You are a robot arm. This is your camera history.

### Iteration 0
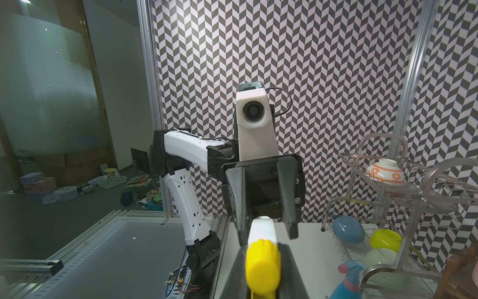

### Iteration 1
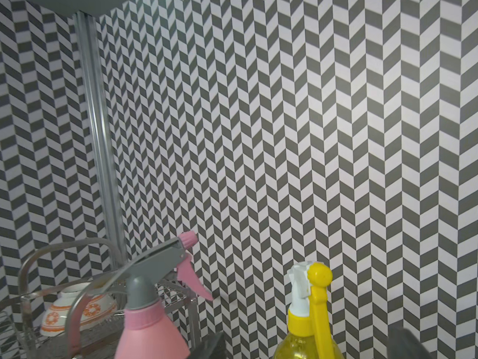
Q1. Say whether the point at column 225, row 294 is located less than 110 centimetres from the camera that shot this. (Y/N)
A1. Y

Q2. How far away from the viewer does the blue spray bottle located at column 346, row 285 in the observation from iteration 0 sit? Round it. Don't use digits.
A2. thirty-six centimetres

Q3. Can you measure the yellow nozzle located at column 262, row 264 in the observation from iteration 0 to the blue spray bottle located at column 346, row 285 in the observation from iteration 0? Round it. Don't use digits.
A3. forty-three centimetres

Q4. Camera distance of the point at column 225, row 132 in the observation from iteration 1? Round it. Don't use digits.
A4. fifty centimetres

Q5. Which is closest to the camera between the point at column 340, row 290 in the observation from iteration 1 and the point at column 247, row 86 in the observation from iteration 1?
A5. the point at column 340, row 290 in the observation from iteration 1

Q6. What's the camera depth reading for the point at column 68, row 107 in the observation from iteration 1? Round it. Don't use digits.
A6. seventy-three centimetres

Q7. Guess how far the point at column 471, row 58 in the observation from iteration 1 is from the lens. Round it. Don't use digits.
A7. twenty-six centimetres

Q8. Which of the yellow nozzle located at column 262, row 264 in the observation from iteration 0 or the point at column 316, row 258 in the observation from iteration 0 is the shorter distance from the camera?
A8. the yellow nozzle located at column 262, row 264 in the observation from iteration 0

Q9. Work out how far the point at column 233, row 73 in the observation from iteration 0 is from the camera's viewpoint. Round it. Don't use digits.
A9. sixty-five centimetres

